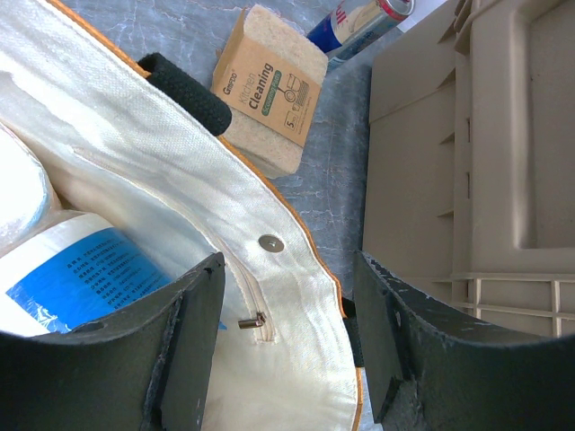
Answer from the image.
(1) How far sideways must you move the gripper to be aligned with the cloth bag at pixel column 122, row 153?
(1) 0.07 m to the right (2) 0.07 m to the left
Solution: 2
(2) What's the approach distance from the fingertips to the cloth bag?
(1) 0.02 m (2) 0.03 m
Solution: 2
(3) With respect to the gripper, is the blue label at pixel column 101, row 274 located on the left or on the right?
(1) left (2) right
Solution: 1
